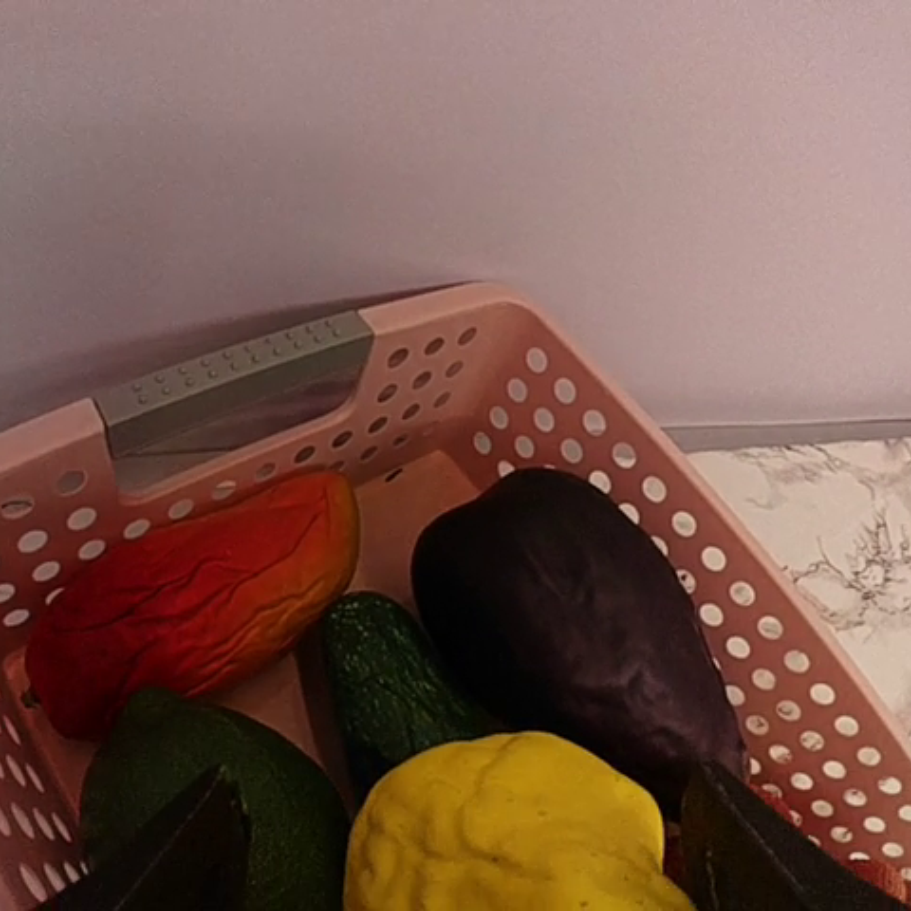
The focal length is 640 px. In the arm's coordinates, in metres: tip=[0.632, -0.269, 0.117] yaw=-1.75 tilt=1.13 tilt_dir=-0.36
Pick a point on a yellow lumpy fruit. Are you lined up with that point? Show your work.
Yellow lumpy fruit: at (503, 826)
Spot straight below the gripper: (426, 815)
Gap right in the picture ≈ 0.012 m
Gap up in the picture ≈ -0.003 m
Picture right, in the arm's axes = (cos(yaw), sin(yaw)) = (cos(-1.75), sin(-1.75)) = (-0.178, -0.984)
Picture up, in the arm's axes = (-sin(yaw), cos(yaw)) = (0.984, -0.178)
Move = gap right × picture right + gap up × picture up = 0.012 × (-0.178, -0.984) + (-0.003) × (0.984, -0.178) = (-0.005, -0.011) m
New position = tip + move = (0.632, -0.269) + (-0.005, -0.011) = (0.627, -0.280) m
Distance to move = √((-0.005)² + (-0.011)²) = 0.012 m
Lined up (within 0.02 m)? 0.012 < 0.02, so yes
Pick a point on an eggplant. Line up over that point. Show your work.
Eggplant: at (570, 608)
Spot straight below the gripper: (426, 815)
Gap right in the picture ≈ 0.044 m
Gap up in the picture ≈ 0.057 m
Picture right, in the arm's axes = (cos(yaw), sin(yaw)) = (cos(-1.75), sin(-1.75)) = (-0.178, -0.984)
Picture up, in the arm's axes = (-sin(yaw), cos(yaw)) = (0.984, -0.178)
Move = gap right × picture right + gap up × picture up = 0.044 × (-0.178, -0.984) + 0.057 × (0.984, -0.178) = (0.048, -0.053) m
New position = tip + move = (0.632, -0.269) + (0.048, -0.053) = (0.680, -0.322) m
Distance to move = √(0.048² + (-0.053)²) = 0.072 m
Lined up before moving (within 0.02 m)? 0.072 ≥ 0.02, so no
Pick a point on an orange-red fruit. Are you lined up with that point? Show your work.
Orange-red fruit: at (200, 598)
Spot straight below the gripper: (426, 815)
Gap right in the picture ≈ -0.051 m
Gap up in the picture ≈ 0.054 m
Picture right, in the arm's axes = (cos(yaw), sin(yaw)) = (cos(-1.75), sin(-1.75)) = (-0.178, -0.984)
Picture up, in the arm's axes = (-sin(yaw), cos(yaw)) = (0.984, -0.178)
Move = gap right × picture right + gap up × picture up = -0.051 × (-0.178, -0.984) + 0.054 × (0.984, -0.178) = (0.062, 0.041) m
New position = tip + move = (0.632, -0.269) + (0.062, 0.041) = (0.694, -0.228) m
Distance to move = √(0.062² + 0.041²) = 0.074 m
Lined up (within 0.02 m)? 0.074 ≥ 0.02, so no
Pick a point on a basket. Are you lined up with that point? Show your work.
Basket: at (788, 627)
Spot straight below the gripper: (426, 815)
Gap right in the picture ≈ 0.119 m
Gap up in the picture ≈ 0.054 m
Picture right, in the arm's axes = (cos(yaw), sin(yaw)) = (cos(-1.75), sin(-1.75)) = (-0.178, -0.984)
Picture up, in the arm's axes = (-sin(yaw), cos(yaw)) = (0.984, -0.178)
Move = gap right × picture right + gap up × picture up = 0.119 × (-0.178, -0.984) + 0.054 × (0.984, -0.178) = (0.032, -0.127) m
New position = tip + move = (0.632, -0.269) + (0.032, -0.127) = (0.664, -0.396) m
Distance to move = √(0.032² + (-0.127)²) = 0.131 m
Lined up (within 0.02 m)? 0.131 ≥ 0.02, so no
